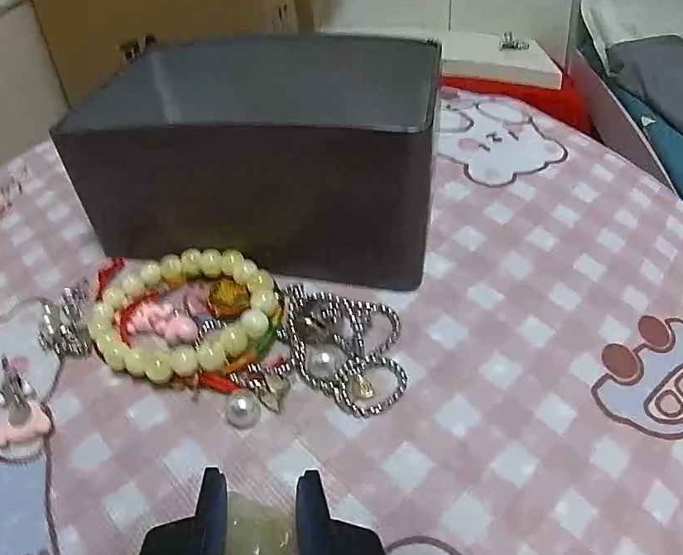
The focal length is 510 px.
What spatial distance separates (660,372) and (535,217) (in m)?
0.09

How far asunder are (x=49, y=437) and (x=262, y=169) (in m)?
0.12

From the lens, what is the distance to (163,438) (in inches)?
5.90

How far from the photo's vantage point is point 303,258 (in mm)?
192

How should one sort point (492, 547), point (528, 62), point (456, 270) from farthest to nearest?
point (528, 62) > point (456, 270) > point (492, 547)

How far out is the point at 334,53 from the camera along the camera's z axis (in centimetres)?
22.2

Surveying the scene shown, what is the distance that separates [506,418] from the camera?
6.01 inches

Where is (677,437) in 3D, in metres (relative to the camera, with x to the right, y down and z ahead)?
(0.120, 0.049, 0.144)

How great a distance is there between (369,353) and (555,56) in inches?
62.58

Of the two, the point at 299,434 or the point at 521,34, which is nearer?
the point at 299,434

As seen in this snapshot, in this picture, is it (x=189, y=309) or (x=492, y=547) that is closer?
(x=492, y=547)

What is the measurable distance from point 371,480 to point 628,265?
0.15 metres

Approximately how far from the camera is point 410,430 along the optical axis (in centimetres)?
15.1

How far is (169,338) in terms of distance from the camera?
0.563ft

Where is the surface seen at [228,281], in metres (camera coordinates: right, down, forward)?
(-0.042, 0.001, 0.189)

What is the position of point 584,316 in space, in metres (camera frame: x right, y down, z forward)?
(0.094, 0.012, 0.182)

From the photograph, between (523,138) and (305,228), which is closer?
(305,228)

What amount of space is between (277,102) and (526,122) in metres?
0.14

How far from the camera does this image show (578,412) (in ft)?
0.50

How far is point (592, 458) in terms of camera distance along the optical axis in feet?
0.46

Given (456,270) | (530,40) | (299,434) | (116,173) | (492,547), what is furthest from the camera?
(530,40)

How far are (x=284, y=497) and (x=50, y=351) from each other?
11.3cm

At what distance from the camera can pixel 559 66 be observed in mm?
1424
